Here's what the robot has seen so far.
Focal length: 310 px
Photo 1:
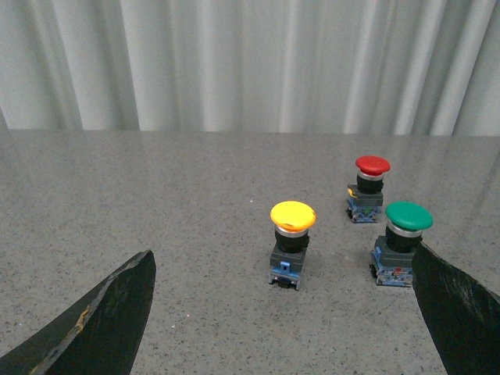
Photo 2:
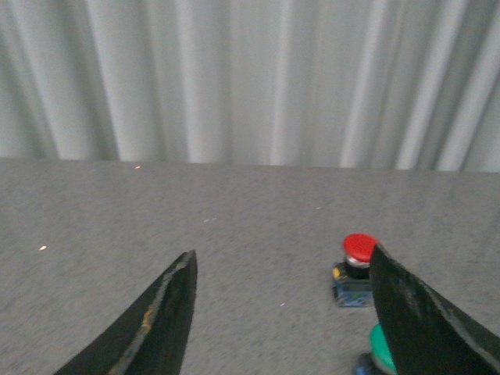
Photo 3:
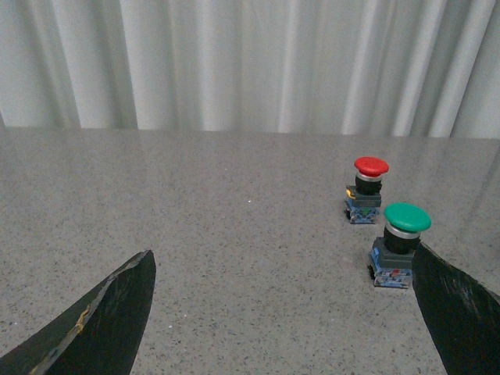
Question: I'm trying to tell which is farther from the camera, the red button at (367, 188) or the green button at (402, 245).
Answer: the red button

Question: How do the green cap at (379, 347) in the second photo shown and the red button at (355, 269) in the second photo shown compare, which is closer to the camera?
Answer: the green cap

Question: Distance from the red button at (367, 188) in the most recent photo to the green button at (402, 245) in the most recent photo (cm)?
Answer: 10.3 centimetres

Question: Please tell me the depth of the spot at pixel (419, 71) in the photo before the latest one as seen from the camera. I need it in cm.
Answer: 52.6 centimetres

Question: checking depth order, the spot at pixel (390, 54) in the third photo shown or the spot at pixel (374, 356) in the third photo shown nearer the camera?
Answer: the spot at pixel (374, 356) in the third photo shown

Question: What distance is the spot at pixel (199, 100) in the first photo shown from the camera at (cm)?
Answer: 64.8 centimetres

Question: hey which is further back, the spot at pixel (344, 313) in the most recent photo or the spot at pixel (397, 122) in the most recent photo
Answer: the spot at pixel (397, 122) in the most recent photo

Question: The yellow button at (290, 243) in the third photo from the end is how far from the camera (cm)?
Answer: 26.2 centimetres

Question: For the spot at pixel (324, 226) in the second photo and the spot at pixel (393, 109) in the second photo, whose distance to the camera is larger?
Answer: the spot at pixel (393, 109) in the second photo

